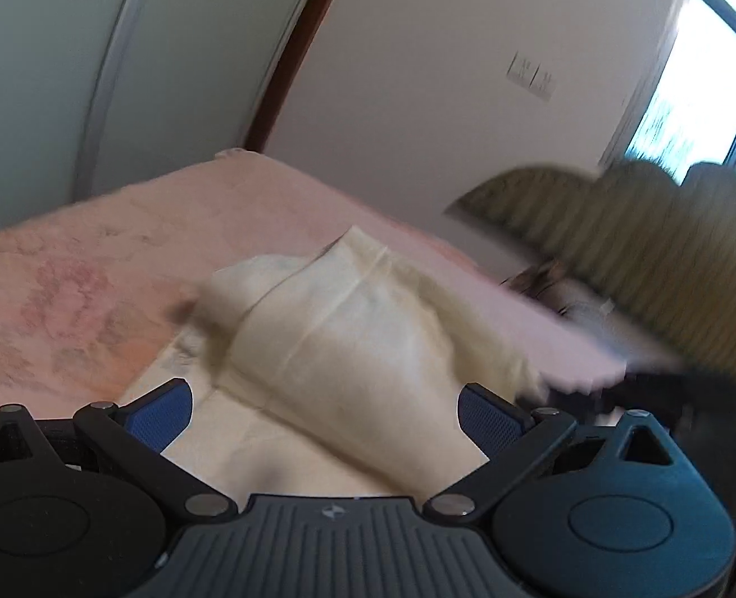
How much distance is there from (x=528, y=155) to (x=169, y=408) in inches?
55.61

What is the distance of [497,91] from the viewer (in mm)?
1229

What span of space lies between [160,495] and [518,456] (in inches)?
2.74

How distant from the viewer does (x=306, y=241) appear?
49.1 centimetres

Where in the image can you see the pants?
(348, 336)

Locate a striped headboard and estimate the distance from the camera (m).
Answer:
(674,223), 1.205 m

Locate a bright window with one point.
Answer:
[719,94]

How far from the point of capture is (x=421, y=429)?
23.9 cm

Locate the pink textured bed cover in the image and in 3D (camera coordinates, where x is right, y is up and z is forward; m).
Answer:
(28, 291), at (-0.205, 0.003, 0.194)

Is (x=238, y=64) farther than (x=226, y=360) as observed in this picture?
Yes

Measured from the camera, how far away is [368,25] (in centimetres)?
121.1

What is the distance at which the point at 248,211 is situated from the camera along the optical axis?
47.6 centimetres

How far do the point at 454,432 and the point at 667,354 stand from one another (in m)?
1.63

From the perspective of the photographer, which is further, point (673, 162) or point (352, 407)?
point (673, 162)

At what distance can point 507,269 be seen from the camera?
4.702 ft

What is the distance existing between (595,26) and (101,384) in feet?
5.29

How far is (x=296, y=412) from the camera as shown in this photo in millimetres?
235

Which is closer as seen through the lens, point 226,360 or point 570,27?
point 226,360

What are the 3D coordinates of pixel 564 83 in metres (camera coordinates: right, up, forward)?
(0.679, 0.711, 1.170)

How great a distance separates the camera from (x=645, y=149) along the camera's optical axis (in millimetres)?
1208

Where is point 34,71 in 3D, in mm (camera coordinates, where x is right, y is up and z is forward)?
(-505, 353, 420)
